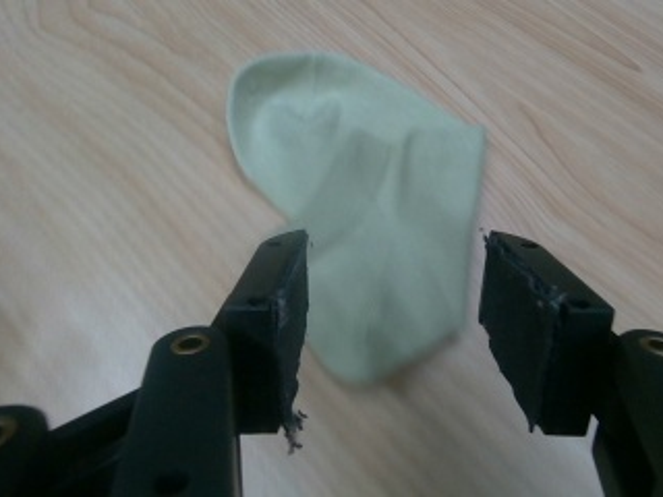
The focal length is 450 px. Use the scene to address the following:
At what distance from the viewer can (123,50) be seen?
0.22m

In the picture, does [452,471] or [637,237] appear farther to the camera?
[637,237]

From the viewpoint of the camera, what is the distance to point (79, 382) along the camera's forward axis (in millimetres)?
159

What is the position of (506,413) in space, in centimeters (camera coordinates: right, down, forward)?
(5.9, 5.5, 14.8)

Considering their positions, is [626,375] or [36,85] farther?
[36,85]

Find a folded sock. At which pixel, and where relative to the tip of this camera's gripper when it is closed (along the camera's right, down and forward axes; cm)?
[369,208], offset (0.1, -2.1, 5.6)

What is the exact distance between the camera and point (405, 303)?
0.503 ft

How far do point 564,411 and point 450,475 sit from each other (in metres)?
0.08

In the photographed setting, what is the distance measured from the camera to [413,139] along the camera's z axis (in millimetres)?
174

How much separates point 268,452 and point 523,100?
7.00 inches

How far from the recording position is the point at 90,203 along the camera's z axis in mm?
187

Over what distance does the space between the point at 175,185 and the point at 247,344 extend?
5.12 inches

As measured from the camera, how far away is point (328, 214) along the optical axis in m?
0.17

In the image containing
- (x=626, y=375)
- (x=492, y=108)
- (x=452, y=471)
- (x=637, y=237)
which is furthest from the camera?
(x=492, y=108)

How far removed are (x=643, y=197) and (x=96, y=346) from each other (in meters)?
0.22

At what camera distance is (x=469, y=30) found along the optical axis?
0.22 metres

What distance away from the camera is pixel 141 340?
0.16 m

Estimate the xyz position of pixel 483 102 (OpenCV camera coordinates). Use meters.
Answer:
(0.068, -0.065, 0.198)
